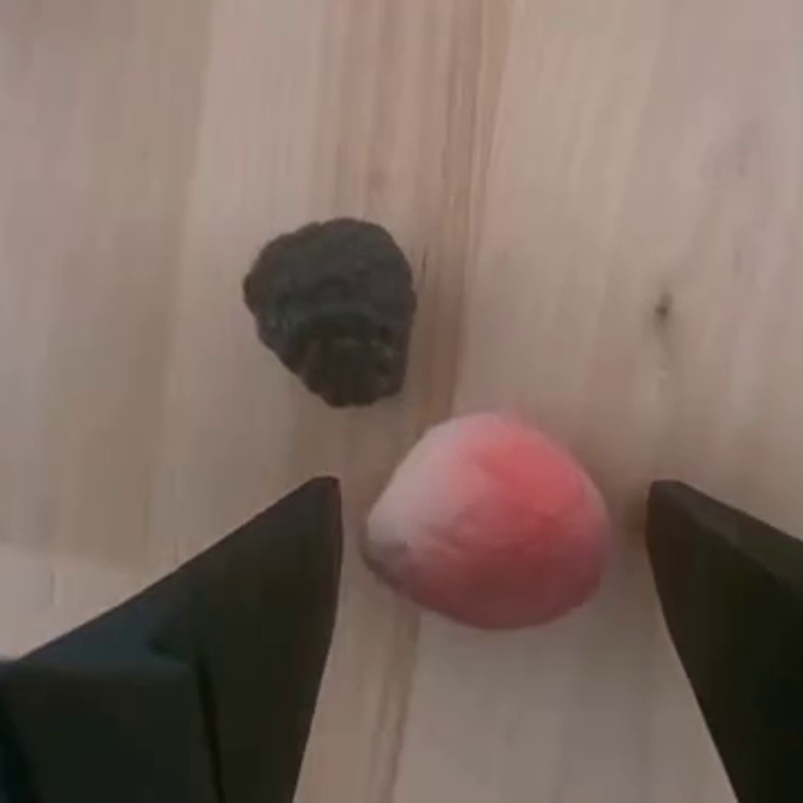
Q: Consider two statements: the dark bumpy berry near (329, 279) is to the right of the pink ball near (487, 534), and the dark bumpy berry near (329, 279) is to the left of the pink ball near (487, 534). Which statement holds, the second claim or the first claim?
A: The second claim.
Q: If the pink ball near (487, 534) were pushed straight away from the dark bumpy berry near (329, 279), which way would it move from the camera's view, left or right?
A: Right.
